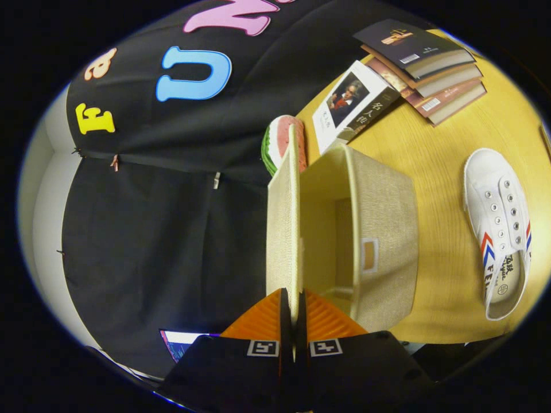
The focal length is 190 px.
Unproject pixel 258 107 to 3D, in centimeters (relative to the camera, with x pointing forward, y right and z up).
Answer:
(72.9, -8.6, 50.4)

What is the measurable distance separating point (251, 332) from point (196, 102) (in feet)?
3.06

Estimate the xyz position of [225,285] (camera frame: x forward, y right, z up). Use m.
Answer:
(0.956, -0.293, -0.510)

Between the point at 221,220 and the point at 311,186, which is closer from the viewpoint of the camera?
the point at 311,186

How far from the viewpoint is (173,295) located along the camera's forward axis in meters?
0.85

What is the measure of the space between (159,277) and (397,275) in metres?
1.13

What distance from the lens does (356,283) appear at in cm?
14.3

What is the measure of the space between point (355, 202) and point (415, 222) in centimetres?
16.1

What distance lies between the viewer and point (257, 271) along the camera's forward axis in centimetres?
102.5

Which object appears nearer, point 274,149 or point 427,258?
point 427,258

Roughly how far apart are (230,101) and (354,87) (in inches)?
22.98

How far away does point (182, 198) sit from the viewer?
1048 millimetres

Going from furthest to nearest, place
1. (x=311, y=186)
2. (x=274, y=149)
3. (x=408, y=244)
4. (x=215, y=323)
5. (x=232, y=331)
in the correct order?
1. (x=215, y=323)
2. (x=274, y=149)
3. (x=311, y=186)
4. (x=408, y=244)
5. (x=232, y=331)

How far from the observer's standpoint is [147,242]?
2.971 ft

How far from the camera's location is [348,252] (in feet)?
1.21

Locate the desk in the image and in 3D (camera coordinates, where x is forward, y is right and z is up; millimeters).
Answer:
(439, 160), at (207, 258, 89)

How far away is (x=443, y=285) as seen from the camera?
0.557ft

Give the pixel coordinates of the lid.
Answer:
(284, 230)

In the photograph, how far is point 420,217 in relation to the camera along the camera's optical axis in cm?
23.8
